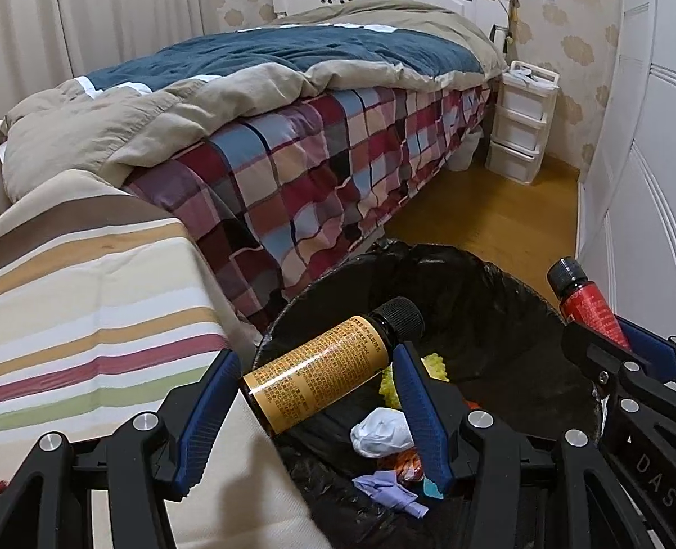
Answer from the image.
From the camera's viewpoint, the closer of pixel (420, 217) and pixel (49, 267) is pixel (49, 267).
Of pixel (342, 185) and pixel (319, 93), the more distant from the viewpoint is pixel (342, 185).
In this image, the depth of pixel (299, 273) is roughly 613mm.
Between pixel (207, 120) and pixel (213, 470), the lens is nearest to pixel (213, 470).
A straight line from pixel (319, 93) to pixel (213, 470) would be 570mm long.
